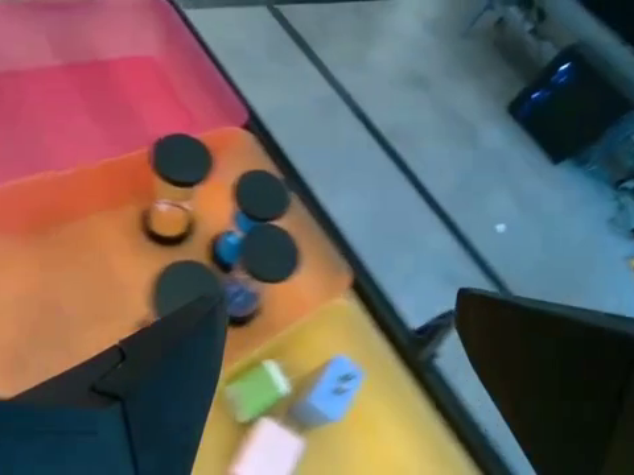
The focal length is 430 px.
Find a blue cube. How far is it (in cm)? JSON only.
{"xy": [322, 407], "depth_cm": 31.2}
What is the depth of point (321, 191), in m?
1.67
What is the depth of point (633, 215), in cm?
247.0
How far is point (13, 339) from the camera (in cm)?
30.6
